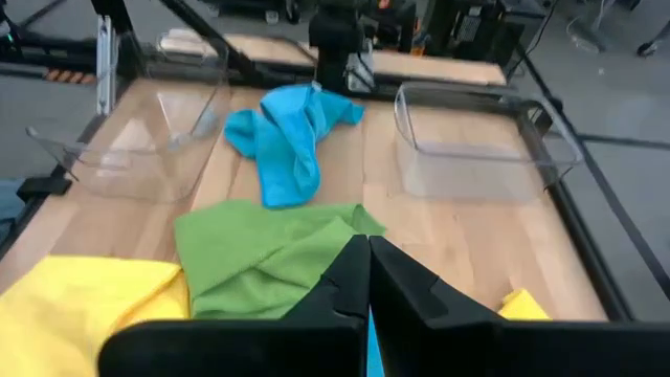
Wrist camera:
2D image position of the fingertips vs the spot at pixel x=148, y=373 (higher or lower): higher
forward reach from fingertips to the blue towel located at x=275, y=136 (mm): 386
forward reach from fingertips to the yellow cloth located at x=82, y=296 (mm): 178
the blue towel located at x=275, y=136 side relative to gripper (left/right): left
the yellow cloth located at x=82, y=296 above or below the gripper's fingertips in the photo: below
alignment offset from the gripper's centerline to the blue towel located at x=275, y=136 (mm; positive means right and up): -99, -45
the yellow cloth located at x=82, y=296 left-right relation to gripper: left
